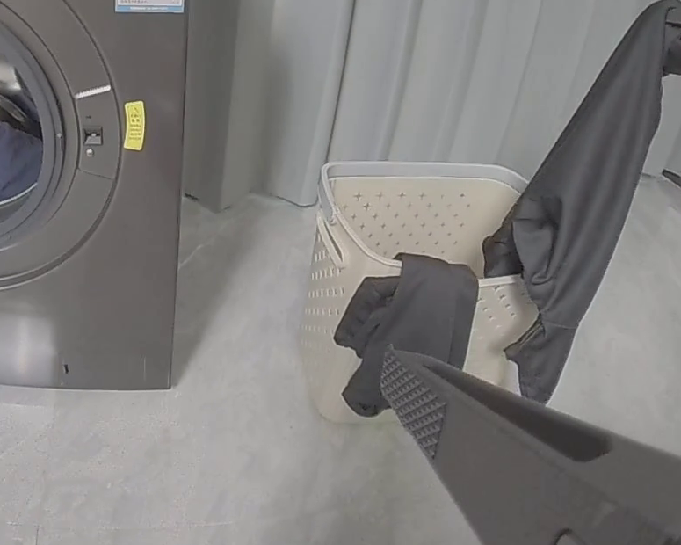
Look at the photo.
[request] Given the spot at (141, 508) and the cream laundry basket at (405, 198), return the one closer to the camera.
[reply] The spot at (141, 508)
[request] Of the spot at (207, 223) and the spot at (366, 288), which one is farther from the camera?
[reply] The spot at (207, 223)
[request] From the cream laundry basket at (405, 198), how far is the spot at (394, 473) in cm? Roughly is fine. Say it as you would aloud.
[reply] Forty-four centimetres
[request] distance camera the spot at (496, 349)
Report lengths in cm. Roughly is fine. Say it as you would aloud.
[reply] Sixty-nine centimetres
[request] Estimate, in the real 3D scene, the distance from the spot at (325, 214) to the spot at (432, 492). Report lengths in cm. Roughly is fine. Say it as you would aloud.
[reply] Forty-six centimetres
